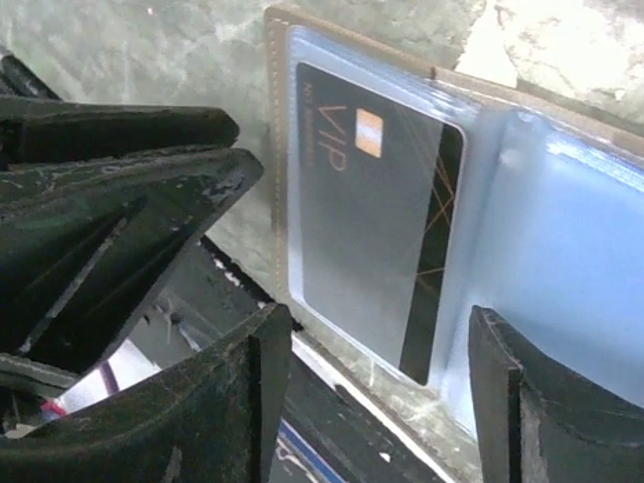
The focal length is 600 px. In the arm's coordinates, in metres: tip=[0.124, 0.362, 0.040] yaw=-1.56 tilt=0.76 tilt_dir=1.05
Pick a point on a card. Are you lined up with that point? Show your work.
Card: pixel (373, 184)
Where the gripper would land if lowered vertically: (441, 279)
Gap right in the image ≈ -0.024 m
Gap up in the image ≈ 0.022 m
Image right, in the arm's axes = (cos(yaw), sin(yaw)) = (cos(-1.56), sin(-1.56)) = (0.011, -1.000)
Image up, in the arm's axes = (-sin(yaw), cos(yaw)) = (1.000, 0.011)
Move = gap right · image right + gap up · image up = -0.024 · (0.011, -1.000) + 0.022 · (1.000, 0.011) = (0.022, 0.024) m
New position = tip + move = (0.124, 0.362) + (0.022, 0.024) = (0.146, 0.386) m
Distance to move = √(0.022² + 0.024²) = 0.033 m
Lined up (within 0.02 m)? 0.033 ≥ 0.02, so no
